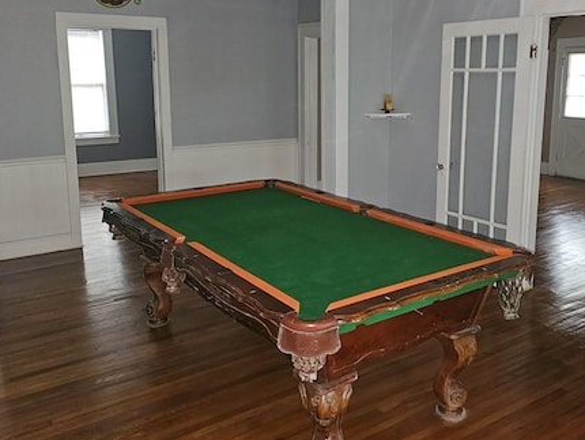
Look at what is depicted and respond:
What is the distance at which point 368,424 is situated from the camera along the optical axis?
2589 mm

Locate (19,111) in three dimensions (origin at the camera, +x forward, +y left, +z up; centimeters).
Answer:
(498, 229, 93)

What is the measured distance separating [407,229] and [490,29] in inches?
77.0

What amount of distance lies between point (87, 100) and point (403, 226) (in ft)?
24.4

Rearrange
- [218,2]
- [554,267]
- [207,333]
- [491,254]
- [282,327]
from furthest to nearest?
[218,2] → [554,267] → [207,333] → [491,254] → [282,327]

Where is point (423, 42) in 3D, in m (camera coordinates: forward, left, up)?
(4.54, -1.08, 1.46)

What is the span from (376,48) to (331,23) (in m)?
0.49

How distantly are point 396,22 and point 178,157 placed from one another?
2.58 meters

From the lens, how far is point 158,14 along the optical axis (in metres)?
5.54

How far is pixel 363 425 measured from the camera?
2.58 meters

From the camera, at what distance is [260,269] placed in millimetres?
2321

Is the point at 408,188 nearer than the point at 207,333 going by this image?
No

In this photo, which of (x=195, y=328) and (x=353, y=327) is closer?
(x=353, y=327)

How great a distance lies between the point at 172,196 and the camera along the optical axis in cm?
360

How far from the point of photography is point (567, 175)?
8.50 metres

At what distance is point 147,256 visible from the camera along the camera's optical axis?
309 cm

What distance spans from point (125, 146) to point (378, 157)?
18.2 ft

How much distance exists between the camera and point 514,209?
3.90 meters

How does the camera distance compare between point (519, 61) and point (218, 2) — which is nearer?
point (519, 61)

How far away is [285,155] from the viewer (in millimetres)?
6604

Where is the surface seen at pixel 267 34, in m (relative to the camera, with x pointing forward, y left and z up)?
(6.19, 0.27, 2.03)

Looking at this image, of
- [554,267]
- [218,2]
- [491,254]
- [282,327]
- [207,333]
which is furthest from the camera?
[218,2]

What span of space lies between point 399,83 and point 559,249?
6.90 feet
